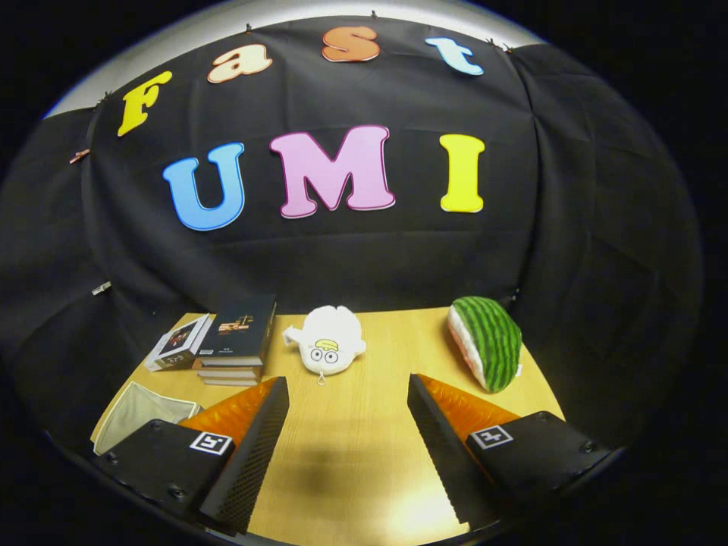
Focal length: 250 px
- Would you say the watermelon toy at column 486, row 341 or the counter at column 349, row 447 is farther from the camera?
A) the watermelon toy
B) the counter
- A)
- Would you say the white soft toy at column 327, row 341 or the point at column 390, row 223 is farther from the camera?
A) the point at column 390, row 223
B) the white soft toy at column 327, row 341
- A)
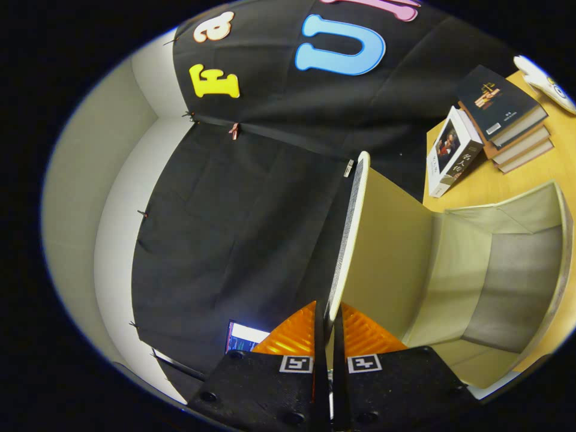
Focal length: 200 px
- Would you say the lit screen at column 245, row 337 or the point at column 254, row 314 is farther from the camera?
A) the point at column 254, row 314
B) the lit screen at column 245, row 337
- A)
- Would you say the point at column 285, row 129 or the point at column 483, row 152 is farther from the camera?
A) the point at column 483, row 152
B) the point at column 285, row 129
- B)
